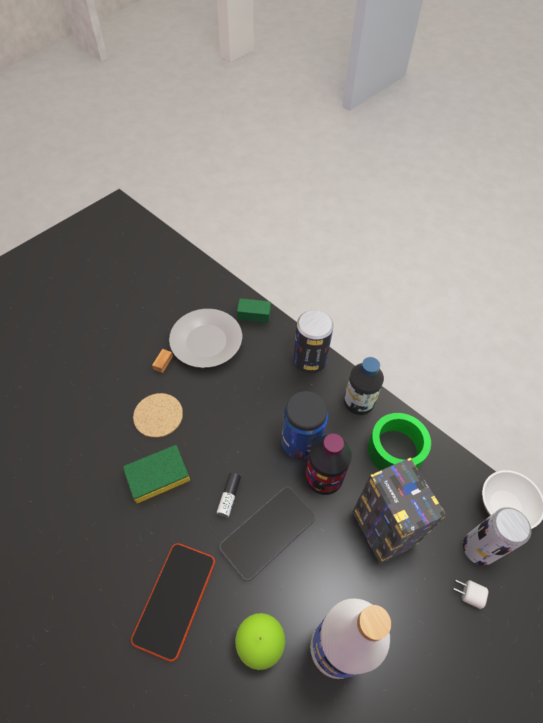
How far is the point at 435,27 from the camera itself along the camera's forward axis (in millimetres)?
3413

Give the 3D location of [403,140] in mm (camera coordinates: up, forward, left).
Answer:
(1169, 2716, -696)

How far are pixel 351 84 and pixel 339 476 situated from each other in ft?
8.43

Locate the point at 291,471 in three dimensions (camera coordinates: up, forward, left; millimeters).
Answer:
(-190, 892, -35)

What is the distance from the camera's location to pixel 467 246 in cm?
228.7

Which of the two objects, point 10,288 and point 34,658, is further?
point 10,288

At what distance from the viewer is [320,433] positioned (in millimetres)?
831

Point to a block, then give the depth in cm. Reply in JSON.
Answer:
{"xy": [162, 361], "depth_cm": 99.2}

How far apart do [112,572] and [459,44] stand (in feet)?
12.23

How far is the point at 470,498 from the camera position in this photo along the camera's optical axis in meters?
0.87

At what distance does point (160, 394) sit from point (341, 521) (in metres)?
0.40

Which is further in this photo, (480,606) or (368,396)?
(368,396)

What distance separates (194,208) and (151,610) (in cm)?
196.6

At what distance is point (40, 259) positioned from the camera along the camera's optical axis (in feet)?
3.79

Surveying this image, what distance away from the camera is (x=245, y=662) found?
697mm

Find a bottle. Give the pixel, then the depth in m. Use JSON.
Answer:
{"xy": [363, 387], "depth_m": 0.878}

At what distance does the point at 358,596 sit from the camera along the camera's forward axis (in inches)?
30.86

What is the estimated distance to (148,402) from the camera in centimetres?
95.6

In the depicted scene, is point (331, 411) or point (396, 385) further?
point (396, 385)
